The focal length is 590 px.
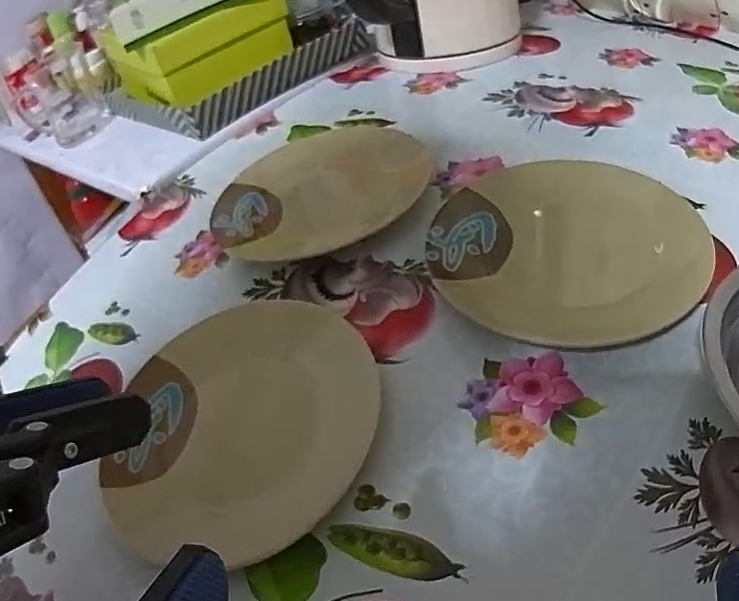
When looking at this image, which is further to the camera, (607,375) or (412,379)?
(412,379)

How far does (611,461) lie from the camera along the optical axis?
0.214m

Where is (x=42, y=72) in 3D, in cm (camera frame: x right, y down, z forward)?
(-43.4, -30.5, 64.6)

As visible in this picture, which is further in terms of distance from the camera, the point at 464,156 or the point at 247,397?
the point at 464,156

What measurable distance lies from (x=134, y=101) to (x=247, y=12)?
0.175 meters

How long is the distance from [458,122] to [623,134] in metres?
0.125

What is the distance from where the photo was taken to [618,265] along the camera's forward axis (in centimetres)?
28.1

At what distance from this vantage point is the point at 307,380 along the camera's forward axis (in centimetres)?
27.9

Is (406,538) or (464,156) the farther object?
(464,156)

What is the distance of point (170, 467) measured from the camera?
0.875 ft

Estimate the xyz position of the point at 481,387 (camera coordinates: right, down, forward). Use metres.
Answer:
(0.050, 0.039, 0.257)

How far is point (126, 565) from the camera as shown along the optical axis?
23.7 cm

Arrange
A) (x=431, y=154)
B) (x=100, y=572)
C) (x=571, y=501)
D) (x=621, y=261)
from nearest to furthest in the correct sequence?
(x=571, y=501), (x=100, y=572), (x=621, y=261), (x=431, y=154)

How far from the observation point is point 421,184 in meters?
0.355

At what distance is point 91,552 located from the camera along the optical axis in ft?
0.805

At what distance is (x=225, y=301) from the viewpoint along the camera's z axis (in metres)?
0.351

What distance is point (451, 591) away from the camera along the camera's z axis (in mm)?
194

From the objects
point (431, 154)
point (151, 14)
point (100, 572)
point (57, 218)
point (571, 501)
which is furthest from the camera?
point (57, 218)

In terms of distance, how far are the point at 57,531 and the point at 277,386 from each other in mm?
143

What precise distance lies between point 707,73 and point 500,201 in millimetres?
293

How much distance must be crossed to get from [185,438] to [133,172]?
0.359 meters

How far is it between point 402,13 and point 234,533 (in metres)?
0.431

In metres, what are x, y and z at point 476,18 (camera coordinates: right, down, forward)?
(0.087, -0.259, 0.488)
